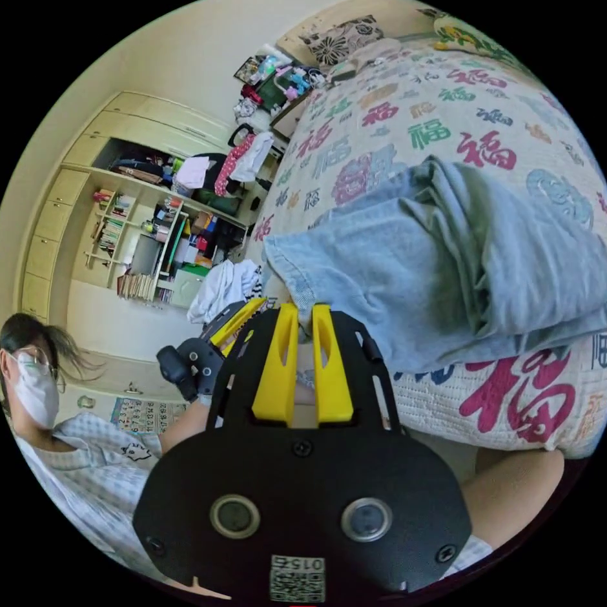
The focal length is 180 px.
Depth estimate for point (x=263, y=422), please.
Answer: 2.3 in.
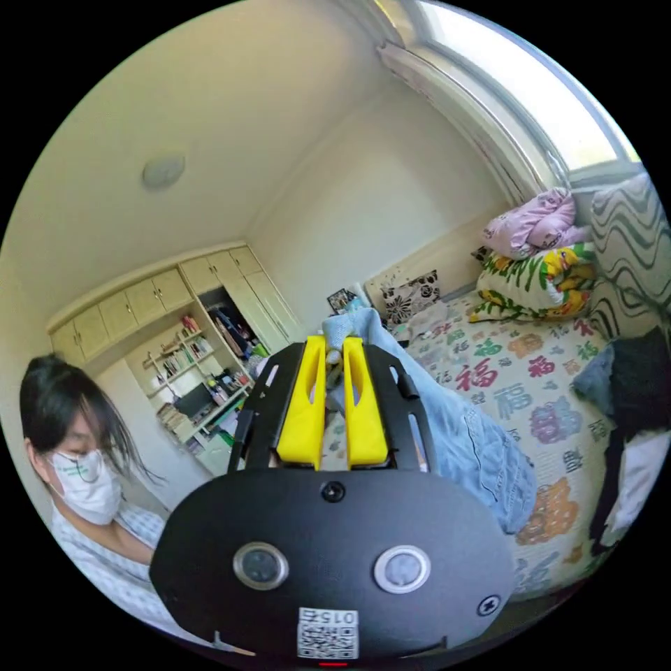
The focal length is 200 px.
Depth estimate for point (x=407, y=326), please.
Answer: 70.2 in.
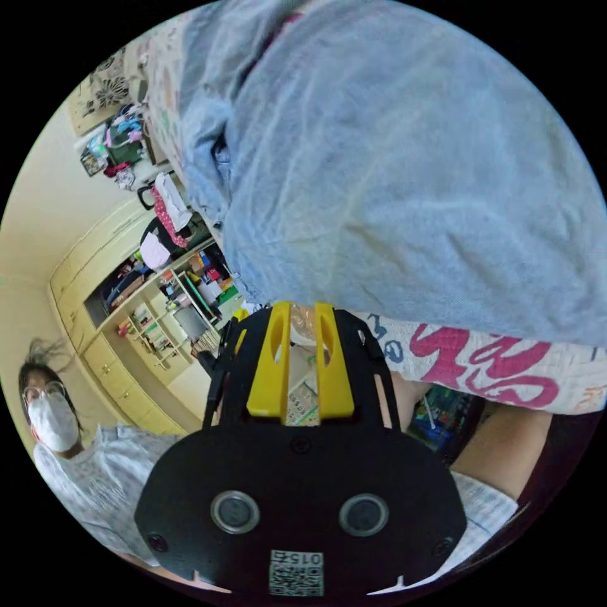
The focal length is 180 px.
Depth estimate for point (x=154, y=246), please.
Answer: 49.7 in.
